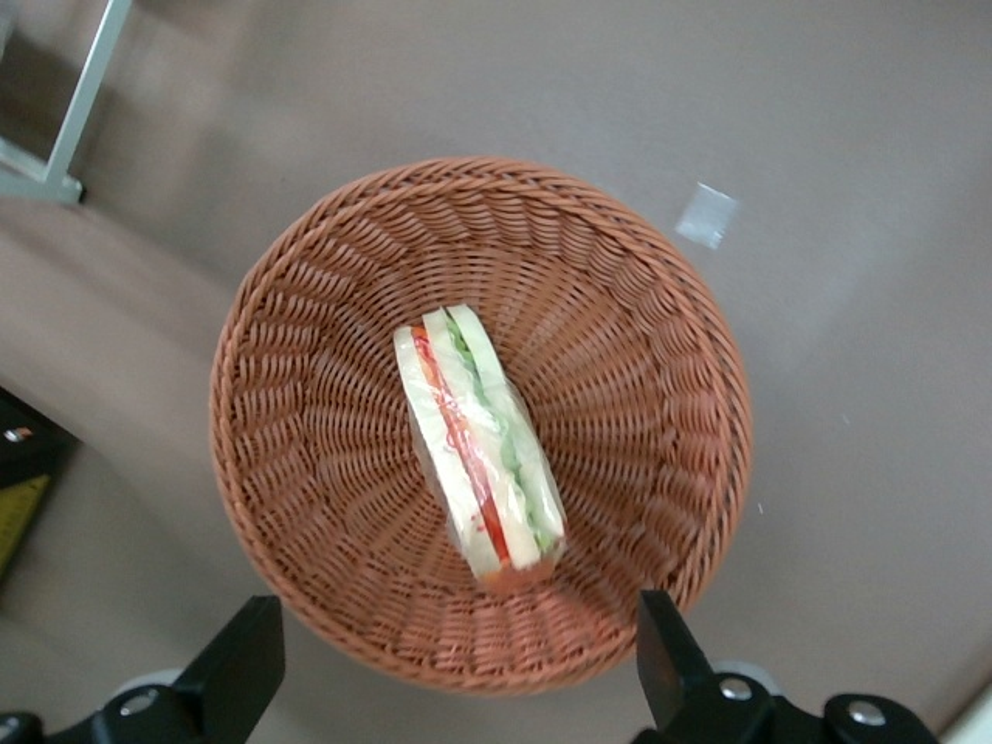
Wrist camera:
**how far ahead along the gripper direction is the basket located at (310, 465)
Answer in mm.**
215 mm

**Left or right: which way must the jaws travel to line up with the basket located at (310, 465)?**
Left

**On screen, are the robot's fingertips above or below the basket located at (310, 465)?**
Below

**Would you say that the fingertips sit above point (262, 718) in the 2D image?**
Yes

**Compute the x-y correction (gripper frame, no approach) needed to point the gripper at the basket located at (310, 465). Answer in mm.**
107 mm to the left and 37 mm down

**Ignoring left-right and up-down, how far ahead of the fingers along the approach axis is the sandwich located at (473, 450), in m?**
0.117 m

